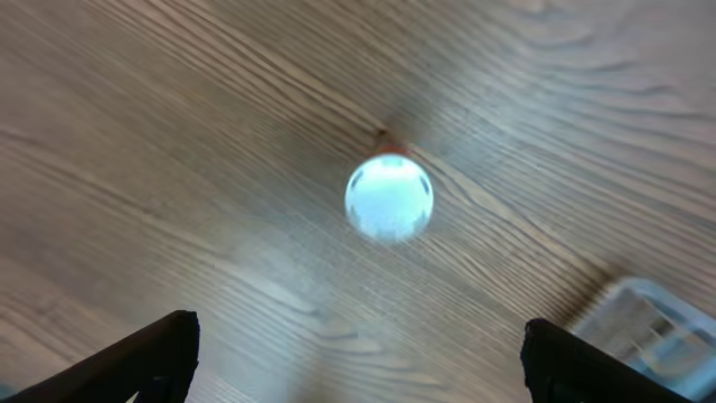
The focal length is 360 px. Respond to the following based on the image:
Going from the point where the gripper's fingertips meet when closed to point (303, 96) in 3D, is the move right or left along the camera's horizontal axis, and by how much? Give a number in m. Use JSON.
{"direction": "left", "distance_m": 0.040}

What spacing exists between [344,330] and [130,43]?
0.28 meters

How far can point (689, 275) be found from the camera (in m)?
0.28

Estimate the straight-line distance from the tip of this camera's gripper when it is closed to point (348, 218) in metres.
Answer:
0.19

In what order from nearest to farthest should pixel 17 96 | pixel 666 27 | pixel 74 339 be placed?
pixel 666 27 < pixel 17 96 < pixel 74 339

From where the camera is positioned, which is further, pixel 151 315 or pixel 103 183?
pixel 151 315

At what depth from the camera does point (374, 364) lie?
0.32 meters

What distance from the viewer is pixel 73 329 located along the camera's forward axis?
0.34 metres

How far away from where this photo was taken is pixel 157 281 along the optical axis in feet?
1.04

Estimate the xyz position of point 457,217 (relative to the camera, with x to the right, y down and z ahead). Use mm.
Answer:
(74, 12, 279)

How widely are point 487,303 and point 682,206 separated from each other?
15.8 centimetres

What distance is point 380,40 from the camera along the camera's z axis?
24.9cm

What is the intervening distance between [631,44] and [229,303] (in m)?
0.36

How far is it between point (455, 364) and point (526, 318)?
72mm

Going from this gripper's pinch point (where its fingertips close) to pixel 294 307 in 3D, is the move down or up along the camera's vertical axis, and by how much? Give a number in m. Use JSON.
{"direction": "down", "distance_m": 0.056}

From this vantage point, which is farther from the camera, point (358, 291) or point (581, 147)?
point (358, 291)

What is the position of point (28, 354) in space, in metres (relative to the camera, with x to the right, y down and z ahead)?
(-0.325, 0.148, 0.353)

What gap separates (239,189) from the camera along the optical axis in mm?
288

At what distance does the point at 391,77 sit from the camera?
0.837 ft

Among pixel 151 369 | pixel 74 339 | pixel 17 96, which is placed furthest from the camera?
pixel 74 339

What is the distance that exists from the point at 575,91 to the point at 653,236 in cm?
12.7

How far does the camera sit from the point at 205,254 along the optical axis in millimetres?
306

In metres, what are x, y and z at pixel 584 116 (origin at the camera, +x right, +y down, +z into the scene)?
(0.156, -0.060, 0.251)

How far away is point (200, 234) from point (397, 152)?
0.17 m

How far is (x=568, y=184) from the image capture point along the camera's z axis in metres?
0.27

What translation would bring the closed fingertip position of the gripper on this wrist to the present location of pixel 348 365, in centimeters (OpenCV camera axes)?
(-1.0, 11.2, 22.9)

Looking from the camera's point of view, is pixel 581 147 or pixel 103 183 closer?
pixel 581 147
